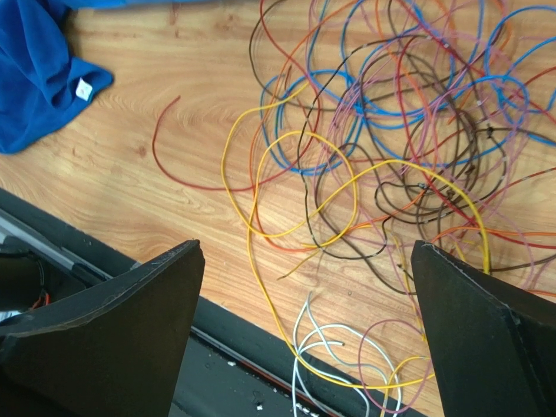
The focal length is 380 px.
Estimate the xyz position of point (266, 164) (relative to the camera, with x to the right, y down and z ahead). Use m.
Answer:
(-0.010, -0.041, 0.357)

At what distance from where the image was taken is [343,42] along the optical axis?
333 mm

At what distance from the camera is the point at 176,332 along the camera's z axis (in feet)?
0.404

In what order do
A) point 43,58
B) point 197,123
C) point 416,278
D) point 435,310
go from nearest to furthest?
point 435,310, point 416,278, point 197,123, point 43,58

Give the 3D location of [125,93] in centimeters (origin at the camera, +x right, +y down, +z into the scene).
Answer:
(-18.6, -14.1, 48.0)

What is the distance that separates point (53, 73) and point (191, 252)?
1.649 ft

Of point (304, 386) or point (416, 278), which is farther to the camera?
point (304, 386)

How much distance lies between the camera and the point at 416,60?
0.972 ft

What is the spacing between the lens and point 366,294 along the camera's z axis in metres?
0.290

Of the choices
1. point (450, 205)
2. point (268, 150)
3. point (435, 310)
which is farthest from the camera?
point (268, 150)

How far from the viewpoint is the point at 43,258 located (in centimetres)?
49.6

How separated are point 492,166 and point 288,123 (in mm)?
176

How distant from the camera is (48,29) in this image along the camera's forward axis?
1.729 ft

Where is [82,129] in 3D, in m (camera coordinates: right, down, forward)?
(-0.255, -0.104, 0.516)

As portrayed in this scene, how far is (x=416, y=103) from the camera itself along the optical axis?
29.0 cm

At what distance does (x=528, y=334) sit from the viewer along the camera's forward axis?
6.6 centimetres

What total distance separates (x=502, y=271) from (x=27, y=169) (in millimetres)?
612

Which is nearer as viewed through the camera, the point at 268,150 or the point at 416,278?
the point at 416,278

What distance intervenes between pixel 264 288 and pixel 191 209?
11.9 centimetres

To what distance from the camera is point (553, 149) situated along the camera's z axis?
0.780 feet

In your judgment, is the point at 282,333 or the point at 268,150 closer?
the point at 282,333

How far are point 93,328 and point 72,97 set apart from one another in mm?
530
